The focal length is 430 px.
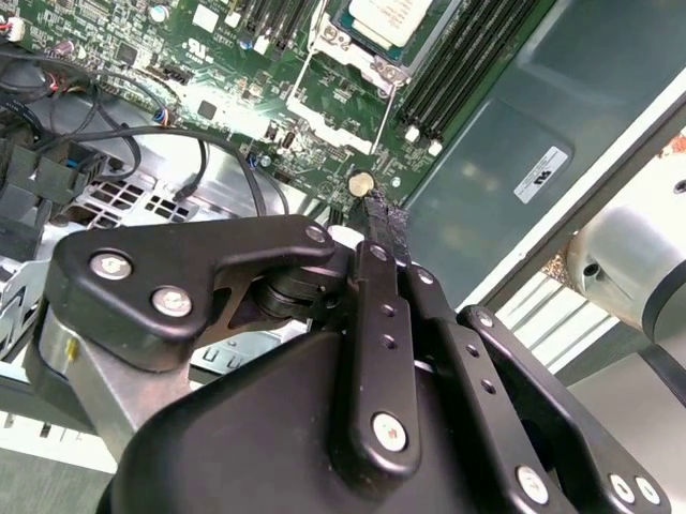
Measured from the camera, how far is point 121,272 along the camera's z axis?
7.1cm

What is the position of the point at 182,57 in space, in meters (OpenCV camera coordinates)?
(-0.104, -0.130, 0.277)

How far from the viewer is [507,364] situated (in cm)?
10.6

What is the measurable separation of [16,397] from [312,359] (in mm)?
232

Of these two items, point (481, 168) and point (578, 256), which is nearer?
point (481, 168)

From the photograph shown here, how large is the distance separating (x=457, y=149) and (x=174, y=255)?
264 millimetres

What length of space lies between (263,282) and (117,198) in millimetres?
249

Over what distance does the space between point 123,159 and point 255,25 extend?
0.150 meters

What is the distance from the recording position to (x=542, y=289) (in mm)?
432

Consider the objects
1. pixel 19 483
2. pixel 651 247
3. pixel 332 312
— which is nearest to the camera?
pixel 332 312

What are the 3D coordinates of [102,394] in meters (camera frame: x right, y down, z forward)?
(-0.038, 0.022, 0.067)

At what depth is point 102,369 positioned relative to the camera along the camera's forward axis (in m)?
0.067

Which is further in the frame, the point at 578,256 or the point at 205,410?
the point at 578,256

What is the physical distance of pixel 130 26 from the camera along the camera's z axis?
0.872 feet

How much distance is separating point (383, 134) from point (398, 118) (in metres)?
0.016

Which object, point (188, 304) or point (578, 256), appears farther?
point (578, 256)

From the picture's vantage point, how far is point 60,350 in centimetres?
7.3

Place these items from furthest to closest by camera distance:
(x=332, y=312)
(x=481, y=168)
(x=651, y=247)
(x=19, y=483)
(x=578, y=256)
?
1. (x=19, y=483)
2. (x=578, y=256)
3. (x=651, y=247)
4. (x=481, y=168)
5. (x=332, y=312)

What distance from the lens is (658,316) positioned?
0.314 m

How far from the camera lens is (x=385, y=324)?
0.087m

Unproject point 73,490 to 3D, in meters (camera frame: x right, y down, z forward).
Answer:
(-1.385, 1.223, 2.175)

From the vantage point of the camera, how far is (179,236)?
0.286 feet

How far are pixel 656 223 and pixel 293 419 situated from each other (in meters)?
0.364
